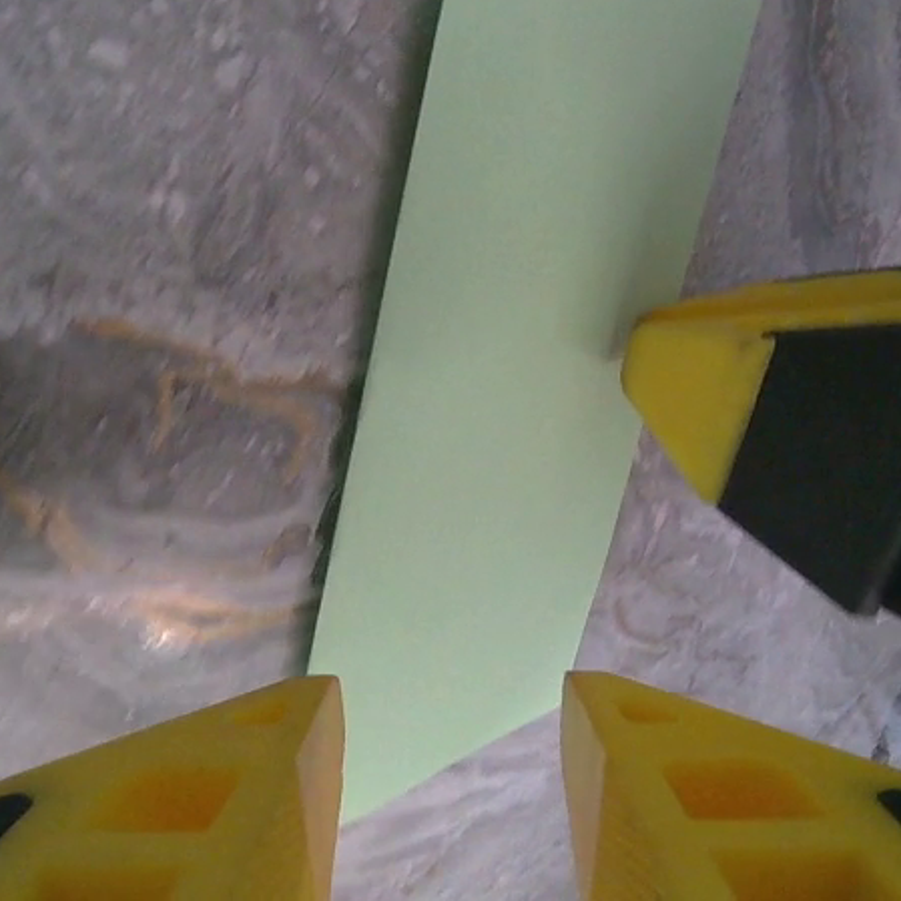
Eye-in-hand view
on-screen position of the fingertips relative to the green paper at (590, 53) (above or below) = below
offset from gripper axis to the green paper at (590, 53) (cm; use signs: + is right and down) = (2.6, -7.1)
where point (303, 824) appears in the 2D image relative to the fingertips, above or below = below
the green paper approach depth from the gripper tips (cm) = 9.2
